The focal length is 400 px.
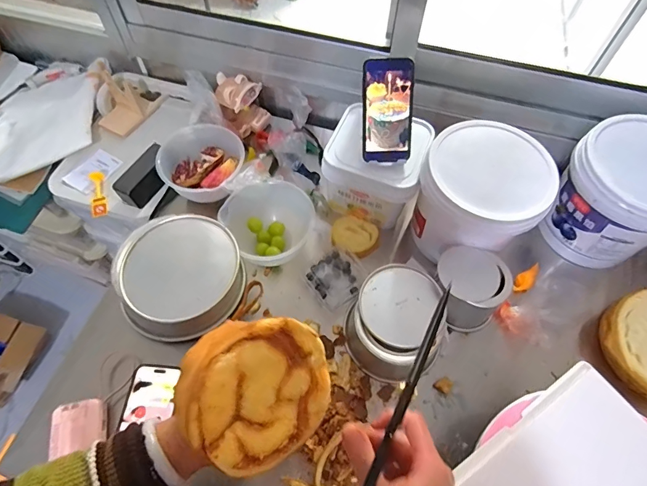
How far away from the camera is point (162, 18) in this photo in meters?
0.840

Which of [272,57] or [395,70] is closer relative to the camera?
[395,70]

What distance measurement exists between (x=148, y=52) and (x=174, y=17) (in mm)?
100

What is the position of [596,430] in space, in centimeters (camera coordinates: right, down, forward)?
(34.6, 23.8, 51.2)

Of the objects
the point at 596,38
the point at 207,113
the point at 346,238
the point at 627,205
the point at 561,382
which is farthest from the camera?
the point at 596,38

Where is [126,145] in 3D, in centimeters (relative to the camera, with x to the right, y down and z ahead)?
(-43.3, -21.4, 88.5)

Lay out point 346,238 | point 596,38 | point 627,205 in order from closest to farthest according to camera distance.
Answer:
point 627,205 → point 346,238 → point 596,38

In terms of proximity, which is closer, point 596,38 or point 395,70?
point 395,70

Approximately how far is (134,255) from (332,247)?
329 mm

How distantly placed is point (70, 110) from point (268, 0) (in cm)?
190.2

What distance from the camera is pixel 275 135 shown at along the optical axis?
0.821 metres

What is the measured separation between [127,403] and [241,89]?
0.597m

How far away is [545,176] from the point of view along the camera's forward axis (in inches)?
22.96

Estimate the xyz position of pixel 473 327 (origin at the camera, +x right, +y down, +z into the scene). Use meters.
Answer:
(0.252, 0.142, 0.677)

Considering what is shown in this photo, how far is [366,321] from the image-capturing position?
61.5 centimetres

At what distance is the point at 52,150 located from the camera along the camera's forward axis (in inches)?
33.02

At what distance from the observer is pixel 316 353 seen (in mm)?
403

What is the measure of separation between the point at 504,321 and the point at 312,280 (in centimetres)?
33.2

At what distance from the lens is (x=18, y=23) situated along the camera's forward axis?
3.139 feet

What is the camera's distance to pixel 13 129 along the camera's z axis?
0.887 metres

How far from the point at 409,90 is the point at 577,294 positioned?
445mm

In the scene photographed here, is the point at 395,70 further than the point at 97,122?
No

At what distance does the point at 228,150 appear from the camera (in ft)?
2.602
